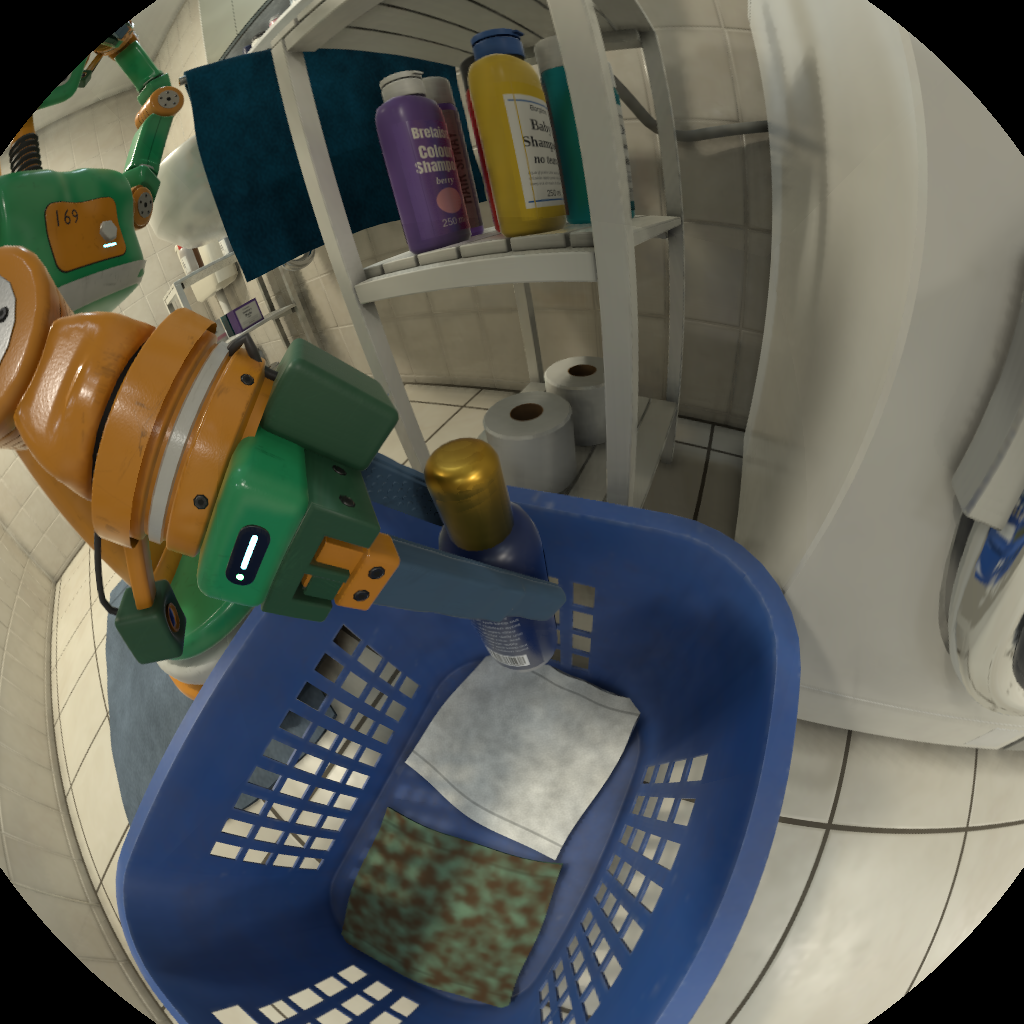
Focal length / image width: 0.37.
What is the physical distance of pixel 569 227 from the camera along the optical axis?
25.0 cm

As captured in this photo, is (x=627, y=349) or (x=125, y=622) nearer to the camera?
(x=125, y=622)

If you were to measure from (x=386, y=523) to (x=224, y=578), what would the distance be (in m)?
0.28

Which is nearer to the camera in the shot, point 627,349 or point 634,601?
point 627,349

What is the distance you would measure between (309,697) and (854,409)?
2.202ft

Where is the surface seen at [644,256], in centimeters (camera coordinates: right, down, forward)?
(25.1, -48.4, 56.7)

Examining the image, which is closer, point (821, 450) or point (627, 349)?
point (821, 450)

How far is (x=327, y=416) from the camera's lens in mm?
88

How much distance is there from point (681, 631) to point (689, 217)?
670 millimetres

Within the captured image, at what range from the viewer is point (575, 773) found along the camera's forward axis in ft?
1.15

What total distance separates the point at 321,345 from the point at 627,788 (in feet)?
5.16

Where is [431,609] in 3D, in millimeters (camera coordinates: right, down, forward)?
(-27, 33, 121)

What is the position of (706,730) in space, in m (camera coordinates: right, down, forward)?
(0.144, 0.162, 0.220)

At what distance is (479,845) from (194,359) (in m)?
0.47

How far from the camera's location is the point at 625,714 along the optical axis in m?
0.38

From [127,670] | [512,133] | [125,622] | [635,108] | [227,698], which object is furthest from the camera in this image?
[127,670]

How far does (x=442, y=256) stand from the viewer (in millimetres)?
264

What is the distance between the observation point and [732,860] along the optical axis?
4.00 inches

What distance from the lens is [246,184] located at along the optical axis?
0.29 meters

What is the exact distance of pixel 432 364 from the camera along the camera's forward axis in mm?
1048

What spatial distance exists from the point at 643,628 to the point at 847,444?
0.768 feet

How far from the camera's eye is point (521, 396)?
1.549 ft

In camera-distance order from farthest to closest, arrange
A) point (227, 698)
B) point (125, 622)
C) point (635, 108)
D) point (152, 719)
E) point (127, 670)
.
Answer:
point (127, 670) > point (152, 719) > point (635, 108) > point (227, 698) > point (125, 622)
